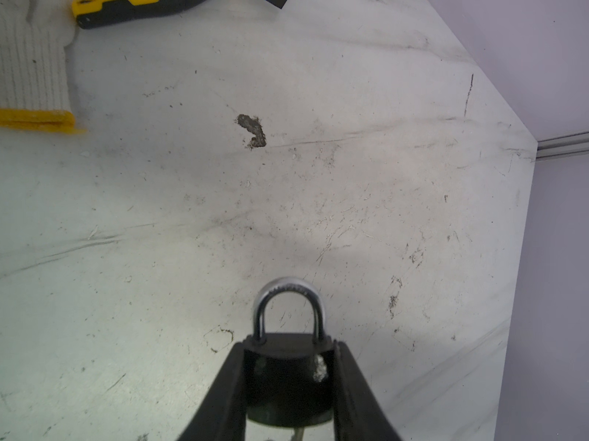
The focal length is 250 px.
What depth does the camera see the gripped padlock seen at (x=288, y=381) at?
83 mm
what is the distance from camera to point (x=271, y=15) minus the distance to point (x=136, y=201)
48 mm
What distance separates point (x=287, y=21) from the camera?
233 mm
How far from the camera would you say point (x=13, y=309) is?
147 mm
So how far away from us is point (x=332, y=35) in this picture?
259 mm
What is the depth value of point (x=275, y=246)?
232 mm
Point (x=510, y=404): more than 1000 mm from the lens or not? Return a boolean.
False
Q: distance between point (x=332, y=35) and the gripped padlock seen at (x=288, y=381)?
294 mm
